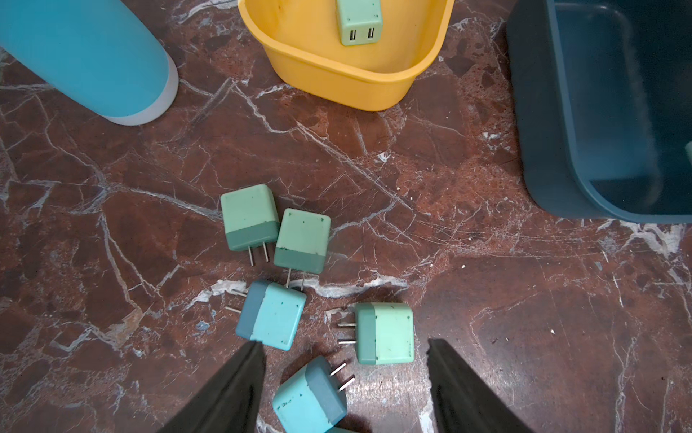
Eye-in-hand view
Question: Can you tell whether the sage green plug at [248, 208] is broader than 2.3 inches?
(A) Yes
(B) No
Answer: B

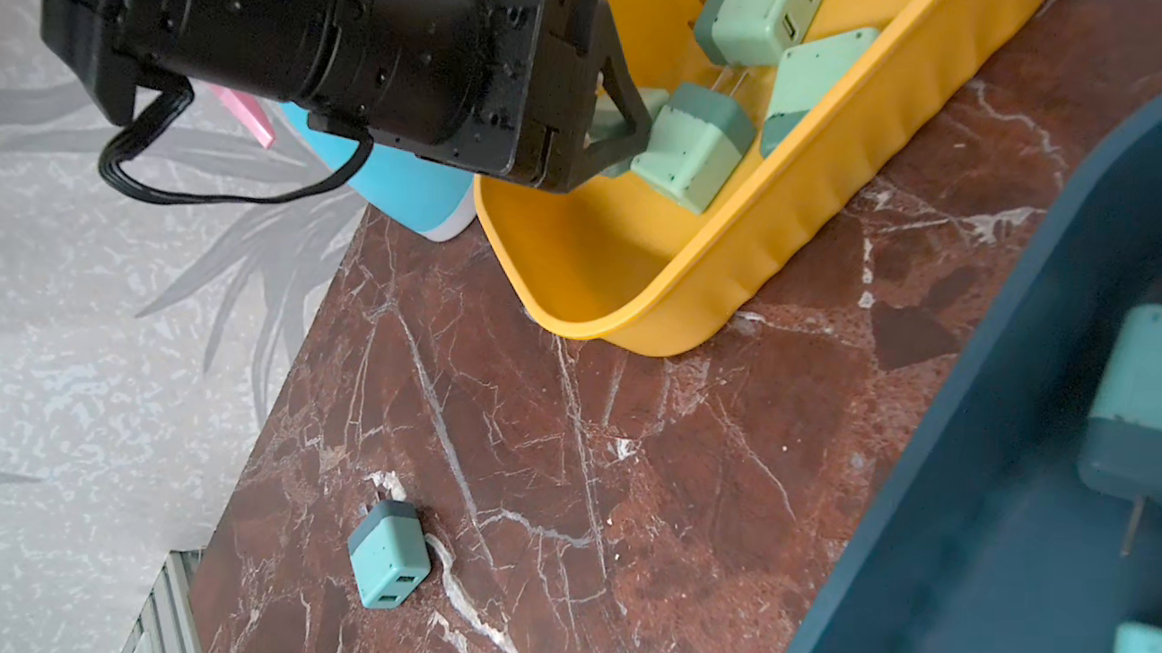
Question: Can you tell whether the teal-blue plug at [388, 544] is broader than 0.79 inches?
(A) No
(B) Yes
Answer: B

